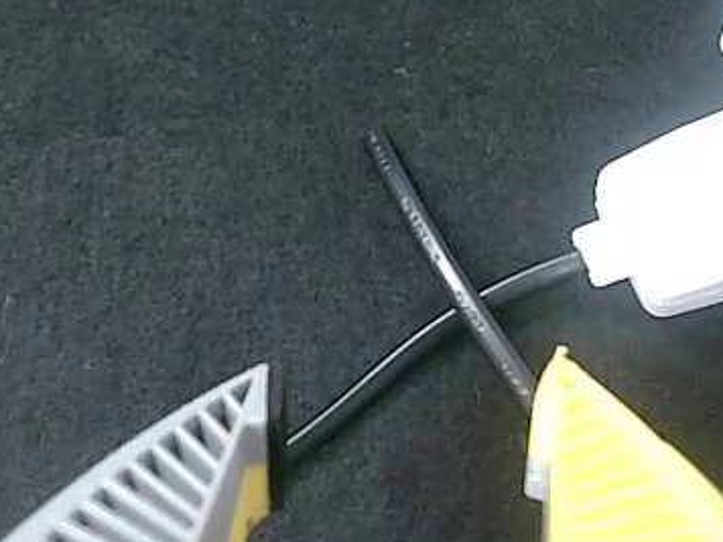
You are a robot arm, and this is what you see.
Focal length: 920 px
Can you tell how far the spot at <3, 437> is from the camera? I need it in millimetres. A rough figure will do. About 183 millimeters.
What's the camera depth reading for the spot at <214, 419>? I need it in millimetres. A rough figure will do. About 114 millimeters.
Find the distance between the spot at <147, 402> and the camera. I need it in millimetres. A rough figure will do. About 182 millimeters.
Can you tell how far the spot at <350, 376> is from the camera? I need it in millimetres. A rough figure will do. About 179 millimeters.
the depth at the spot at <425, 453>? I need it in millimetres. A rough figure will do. About 172 millimeters.
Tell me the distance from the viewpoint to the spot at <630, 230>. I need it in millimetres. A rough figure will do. About 164 millimeters.
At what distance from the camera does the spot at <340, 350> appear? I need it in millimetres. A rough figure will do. About 181 millimeters.
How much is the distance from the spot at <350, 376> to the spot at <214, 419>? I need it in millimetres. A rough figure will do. About 67 millimeters.
